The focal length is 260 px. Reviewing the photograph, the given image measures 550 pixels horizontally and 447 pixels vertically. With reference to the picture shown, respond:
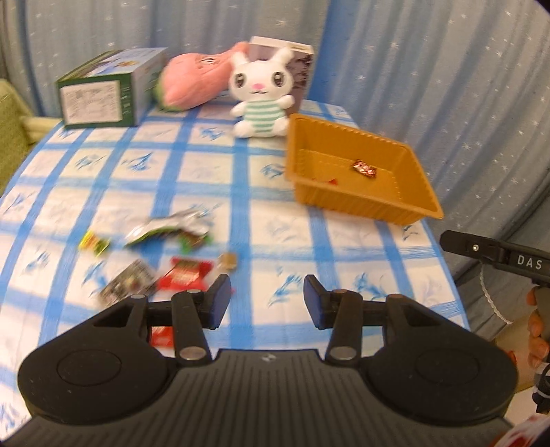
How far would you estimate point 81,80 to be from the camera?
0.37 m

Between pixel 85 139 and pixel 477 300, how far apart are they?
156.8cm

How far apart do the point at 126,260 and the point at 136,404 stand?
29.4 cm

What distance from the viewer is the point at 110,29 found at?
57.4 cm

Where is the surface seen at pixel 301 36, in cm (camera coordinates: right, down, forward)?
(9.1, -49.7, 57.1)

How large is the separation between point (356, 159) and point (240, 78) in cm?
28.7

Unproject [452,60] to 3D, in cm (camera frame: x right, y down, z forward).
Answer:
(53.4, -45.9, 49.5)

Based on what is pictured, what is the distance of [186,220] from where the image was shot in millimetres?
320

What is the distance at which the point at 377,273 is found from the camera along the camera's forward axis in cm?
34.6

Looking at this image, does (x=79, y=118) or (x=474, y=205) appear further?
(x=474, y=205)

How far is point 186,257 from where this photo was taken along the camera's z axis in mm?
312

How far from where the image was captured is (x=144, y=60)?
45.4cm

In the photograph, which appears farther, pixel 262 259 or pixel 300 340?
pixel 262 259

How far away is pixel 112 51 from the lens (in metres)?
0.52

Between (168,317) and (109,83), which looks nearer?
(168,317)

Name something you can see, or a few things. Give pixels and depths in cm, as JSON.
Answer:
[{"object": "white bunny plush", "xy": [260, 93], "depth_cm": 44.5}]

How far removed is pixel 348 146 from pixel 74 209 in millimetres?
518

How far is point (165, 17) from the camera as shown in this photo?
23.33 inches
